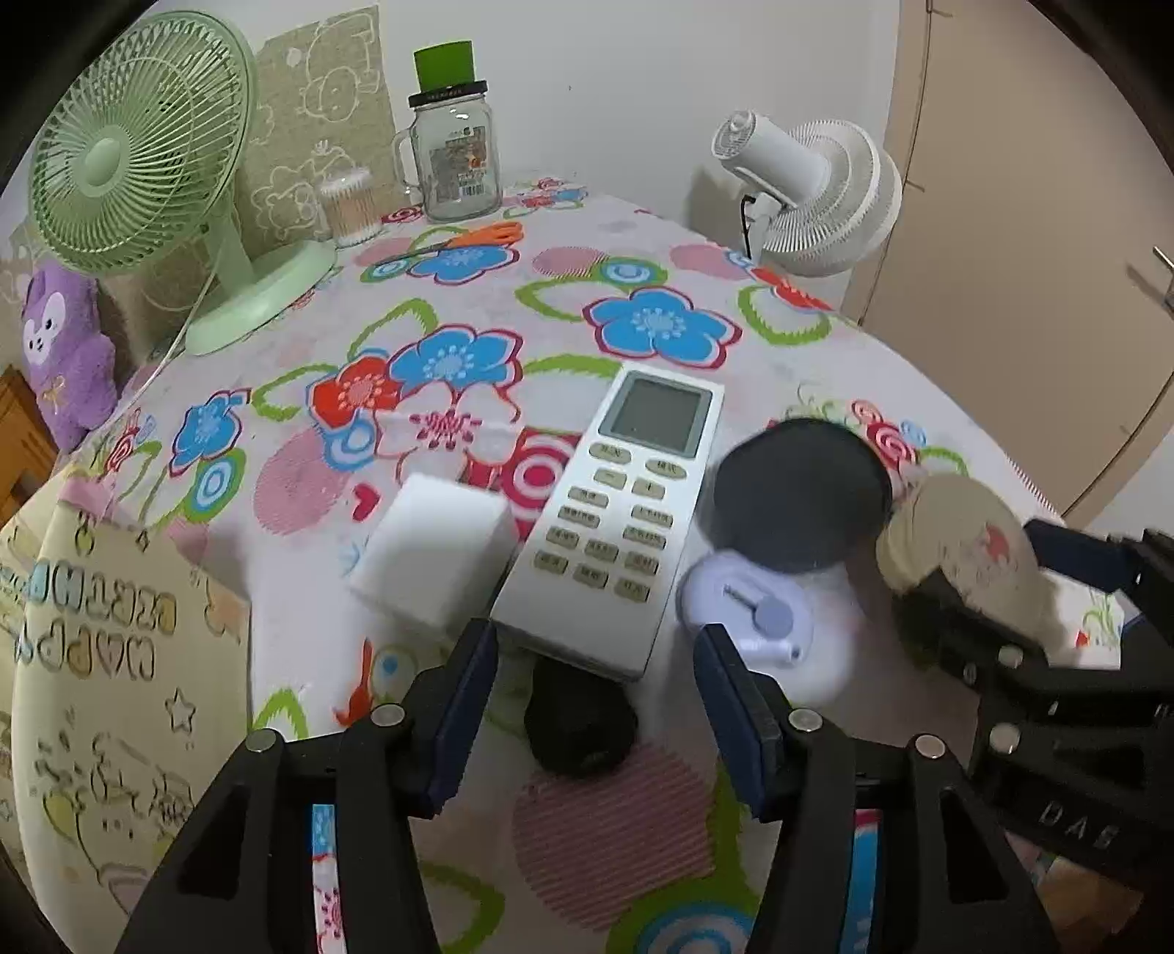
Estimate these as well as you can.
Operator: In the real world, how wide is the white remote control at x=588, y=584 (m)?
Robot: Probably around 0.043 m.
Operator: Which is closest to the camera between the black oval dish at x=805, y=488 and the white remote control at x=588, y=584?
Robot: Looks like the white remote control.
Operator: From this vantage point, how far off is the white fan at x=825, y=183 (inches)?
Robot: Looks like 17.5 in.
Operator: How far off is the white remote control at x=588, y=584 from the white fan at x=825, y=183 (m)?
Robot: Estimated: 0.669 m.
